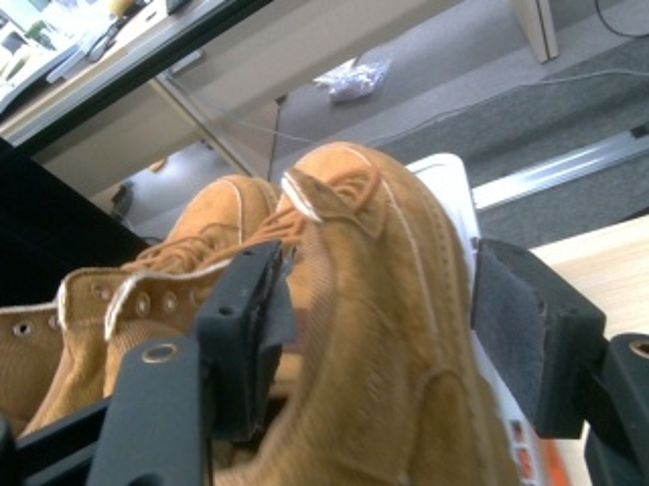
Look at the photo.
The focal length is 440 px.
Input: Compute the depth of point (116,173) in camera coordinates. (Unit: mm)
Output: approx. 1827 millimeters
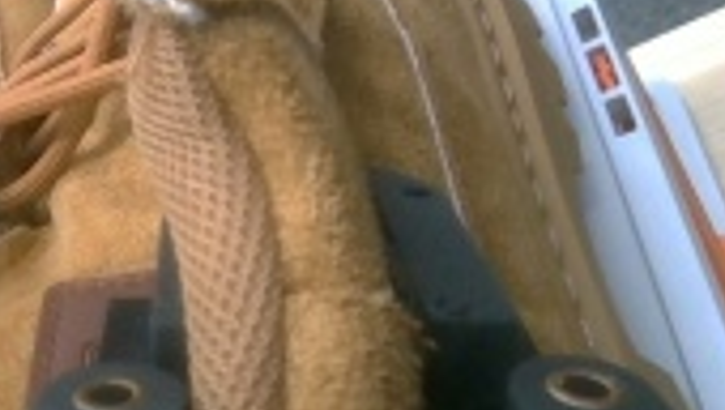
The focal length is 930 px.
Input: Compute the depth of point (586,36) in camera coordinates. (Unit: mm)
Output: approx. 226 millimeters
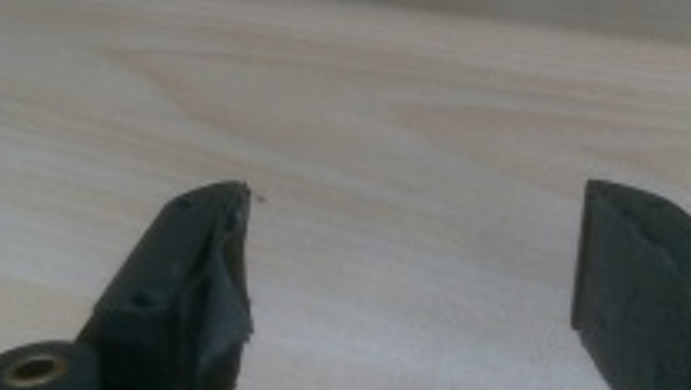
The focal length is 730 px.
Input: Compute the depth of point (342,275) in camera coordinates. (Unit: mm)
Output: approx. 162 millimeters
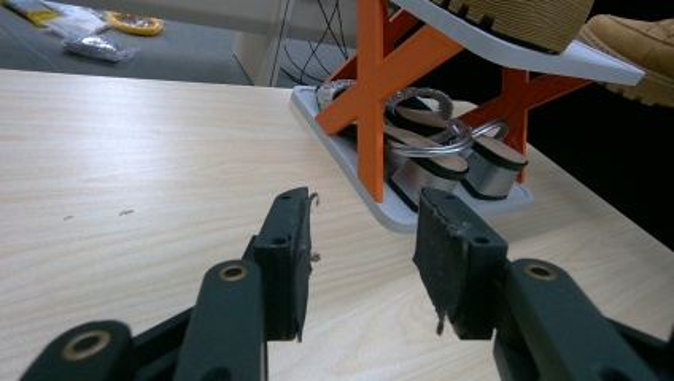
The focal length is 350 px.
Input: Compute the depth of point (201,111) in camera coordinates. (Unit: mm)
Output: approx. 365 millimeters
